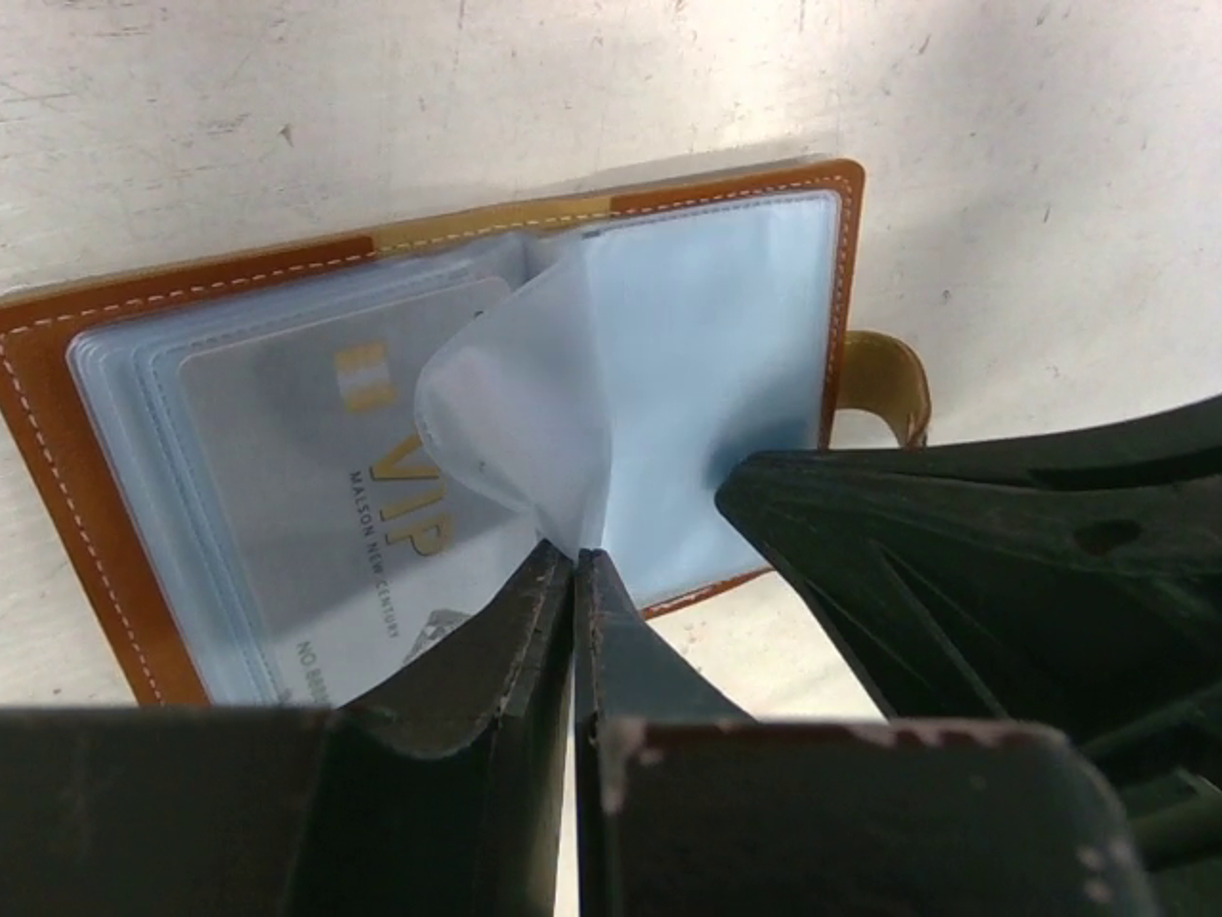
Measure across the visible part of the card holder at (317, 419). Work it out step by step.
Real size: about 17.8 cm
Edge pixels: (55, 523), (912, 359)
Size in pixels = sqrt((912 - 55)^2 + (523 - 359)^2) = 873 px
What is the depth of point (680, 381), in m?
0.174
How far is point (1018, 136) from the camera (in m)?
0.202
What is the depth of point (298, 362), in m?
0.137
